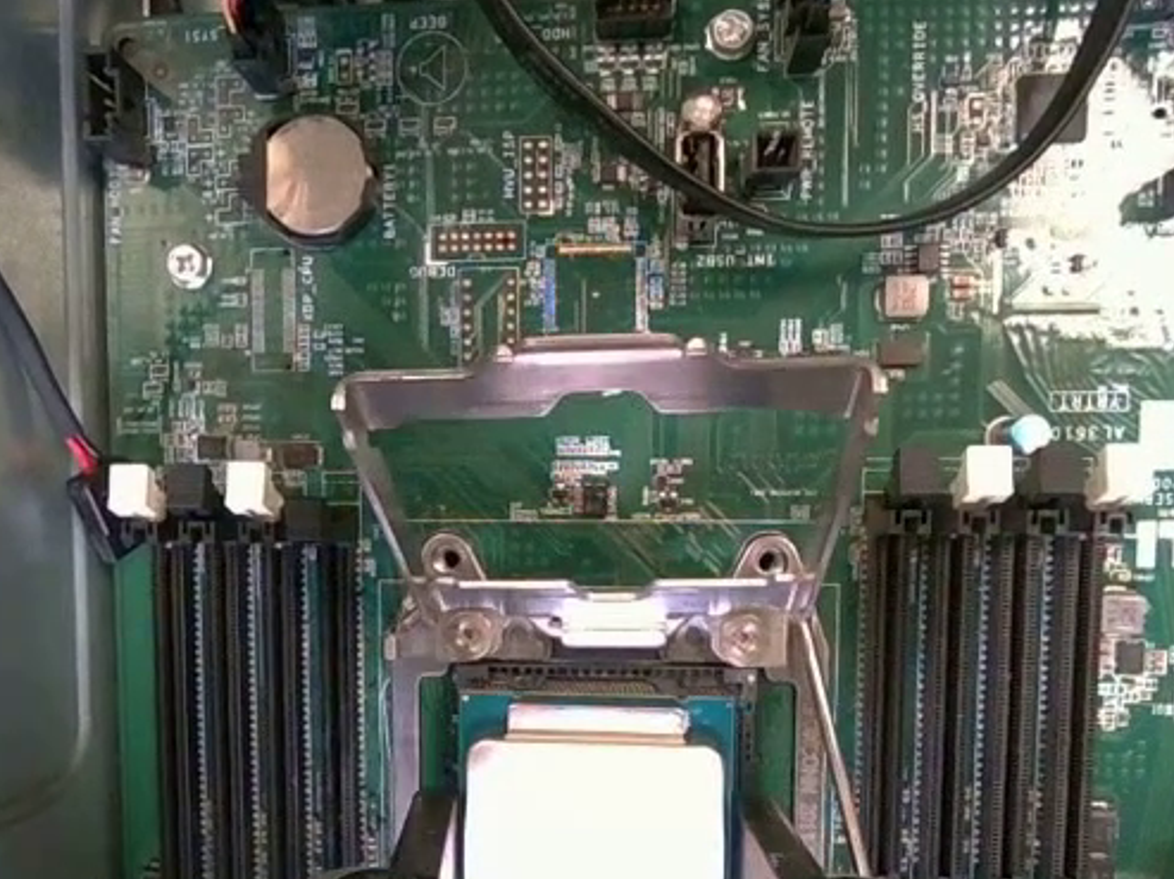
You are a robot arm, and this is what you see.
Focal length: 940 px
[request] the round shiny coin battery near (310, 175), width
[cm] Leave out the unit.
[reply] 2.3
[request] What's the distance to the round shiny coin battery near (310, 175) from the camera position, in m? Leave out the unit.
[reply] 0.161
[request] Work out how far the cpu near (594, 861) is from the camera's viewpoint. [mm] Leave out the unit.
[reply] 143
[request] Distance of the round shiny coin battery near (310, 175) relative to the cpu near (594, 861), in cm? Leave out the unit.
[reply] 12.3
